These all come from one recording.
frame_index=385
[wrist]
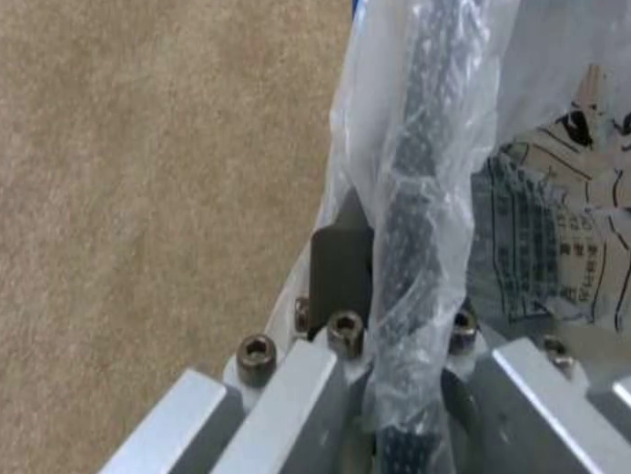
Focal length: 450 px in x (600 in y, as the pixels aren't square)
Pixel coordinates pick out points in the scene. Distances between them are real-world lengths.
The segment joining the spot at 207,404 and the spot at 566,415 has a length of 6cm.
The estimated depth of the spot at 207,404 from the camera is 8cm.
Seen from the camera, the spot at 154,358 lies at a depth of 39cm.
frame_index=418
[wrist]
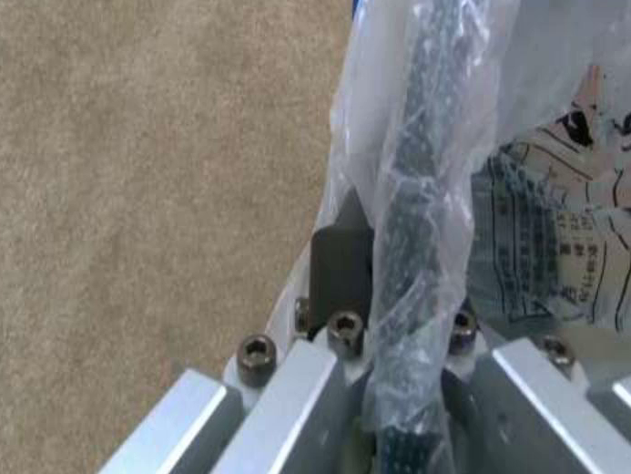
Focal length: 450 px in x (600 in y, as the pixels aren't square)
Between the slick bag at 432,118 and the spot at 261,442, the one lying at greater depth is the slick bag at 432,118.
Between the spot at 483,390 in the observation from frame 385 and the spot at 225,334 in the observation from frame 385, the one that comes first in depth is the spot at 483,390 in the observation from frame 385.
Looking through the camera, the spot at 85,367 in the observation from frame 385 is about 38cm away.
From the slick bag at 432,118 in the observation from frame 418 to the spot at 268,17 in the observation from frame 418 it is 47cm.
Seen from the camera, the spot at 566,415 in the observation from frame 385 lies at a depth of 7cm.
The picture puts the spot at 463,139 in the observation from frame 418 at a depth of 10cm.
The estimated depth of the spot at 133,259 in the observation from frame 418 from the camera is 42cm.
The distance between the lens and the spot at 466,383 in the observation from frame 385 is 10cm.
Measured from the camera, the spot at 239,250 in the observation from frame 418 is 45cm away.
